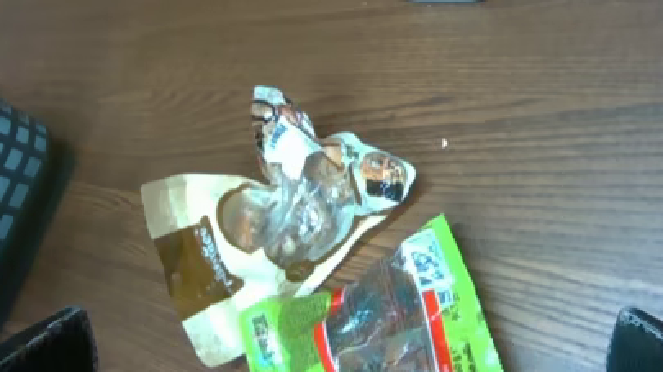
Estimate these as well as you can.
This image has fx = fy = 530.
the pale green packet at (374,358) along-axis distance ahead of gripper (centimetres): 17
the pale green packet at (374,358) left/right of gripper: right
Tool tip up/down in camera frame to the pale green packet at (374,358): down
